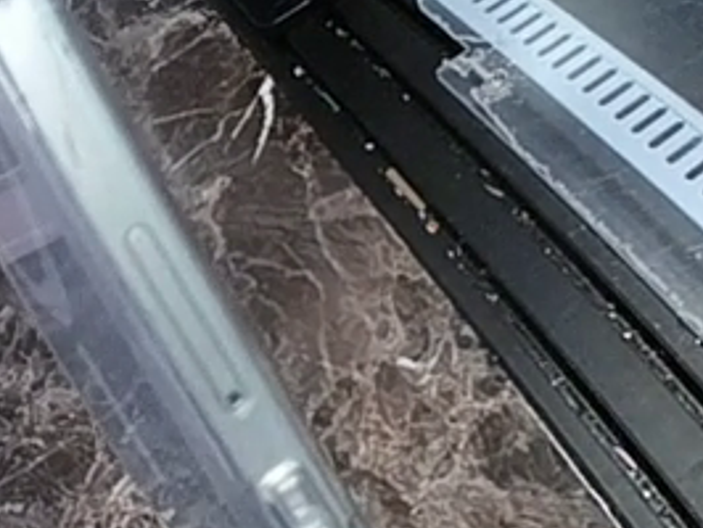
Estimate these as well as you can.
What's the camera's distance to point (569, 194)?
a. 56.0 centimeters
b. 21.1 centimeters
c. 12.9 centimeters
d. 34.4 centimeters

d

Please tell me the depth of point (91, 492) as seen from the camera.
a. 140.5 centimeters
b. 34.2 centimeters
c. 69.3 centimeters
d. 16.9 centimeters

b

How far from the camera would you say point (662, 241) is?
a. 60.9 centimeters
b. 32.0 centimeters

b

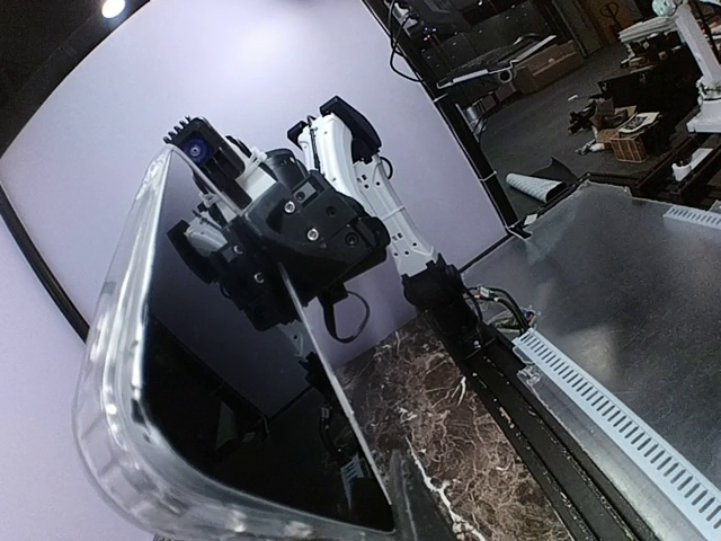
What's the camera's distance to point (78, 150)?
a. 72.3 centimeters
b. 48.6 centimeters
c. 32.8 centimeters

a

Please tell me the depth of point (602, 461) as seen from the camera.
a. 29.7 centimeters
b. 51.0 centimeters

a

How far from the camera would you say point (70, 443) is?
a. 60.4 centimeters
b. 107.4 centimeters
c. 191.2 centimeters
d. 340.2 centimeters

a

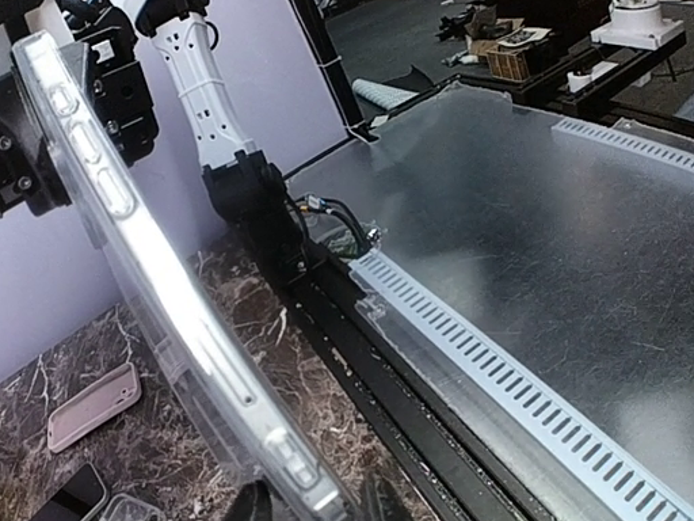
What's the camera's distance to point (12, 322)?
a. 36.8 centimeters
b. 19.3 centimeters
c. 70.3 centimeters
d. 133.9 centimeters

c

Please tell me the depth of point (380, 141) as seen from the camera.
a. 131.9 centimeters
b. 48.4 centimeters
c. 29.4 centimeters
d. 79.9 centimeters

d

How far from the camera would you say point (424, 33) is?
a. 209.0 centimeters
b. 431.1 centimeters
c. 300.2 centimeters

b

